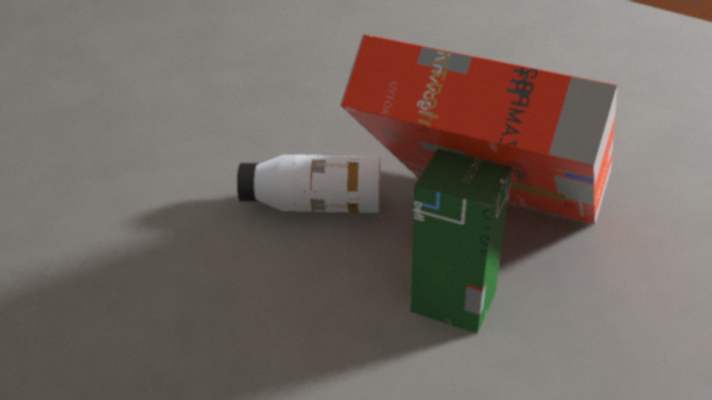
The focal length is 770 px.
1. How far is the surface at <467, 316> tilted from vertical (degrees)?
Approx. 0°
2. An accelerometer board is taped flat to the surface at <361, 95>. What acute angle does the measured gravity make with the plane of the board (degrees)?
Approx. 49°
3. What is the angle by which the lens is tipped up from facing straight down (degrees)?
Approx. 49°
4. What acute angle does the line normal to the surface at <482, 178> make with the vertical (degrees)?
Approx. 0°
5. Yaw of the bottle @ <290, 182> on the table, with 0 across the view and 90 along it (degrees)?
Approx. 3°
